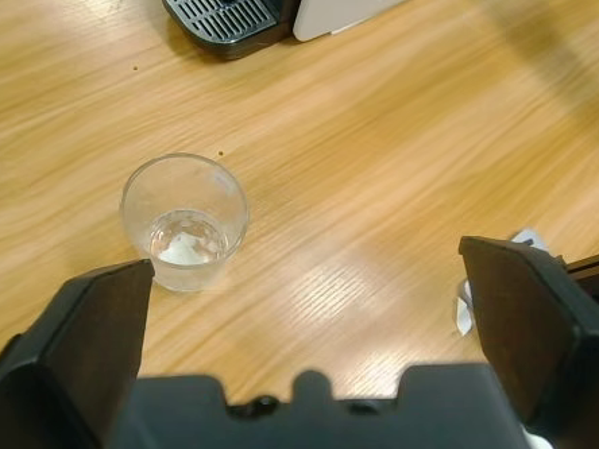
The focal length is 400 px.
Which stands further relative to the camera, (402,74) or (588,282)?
(402,74)

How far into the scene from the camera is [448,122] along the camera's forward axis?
17.10 inches

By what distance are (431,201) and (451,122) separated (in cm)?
9.8

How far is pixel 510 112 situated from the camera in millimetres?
465

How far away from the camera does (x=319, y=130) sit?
387mm

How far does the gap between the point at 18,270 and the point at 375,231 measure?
10.99 inches

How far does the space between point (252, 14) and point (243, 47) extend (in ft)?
0.09

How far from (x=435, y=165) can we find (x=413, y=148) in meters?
0.03

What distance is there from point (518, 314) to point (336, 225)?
0.27 meters

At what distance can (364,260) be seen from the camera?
1.149ft

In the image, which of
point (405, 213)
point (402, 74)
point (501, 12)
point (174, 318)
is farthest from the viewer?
point (501, 12)

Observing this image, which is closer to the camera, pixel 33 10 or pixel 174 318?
pixel 174 318

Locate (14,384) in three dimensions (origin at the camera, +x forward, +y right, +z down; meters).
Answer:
(0.067, -0.050, 0.028)

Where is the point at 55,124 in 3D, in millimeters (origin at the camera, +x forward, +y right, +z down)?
(321, -186, -75)

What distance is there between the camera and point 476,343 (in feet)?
1.14

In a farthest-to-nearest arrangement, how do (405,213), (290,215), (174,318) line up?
(405,213) → (290,215) → (174,318)

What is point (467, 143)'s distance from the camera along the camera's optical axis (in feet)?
1.42

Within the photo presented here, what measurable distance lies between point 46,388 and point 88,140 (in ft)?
0.96

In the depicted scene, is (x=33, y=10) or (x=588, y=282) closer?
(x=588, y=282)

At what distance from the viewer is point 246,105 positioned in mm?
375

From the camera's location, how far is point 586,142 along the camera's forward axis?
0.48 meters

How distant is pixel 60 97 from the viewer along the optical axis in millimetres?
330

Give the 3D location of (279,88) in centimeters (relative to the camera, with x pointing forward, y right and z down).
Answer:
(39.1, -1.8, -12.2)
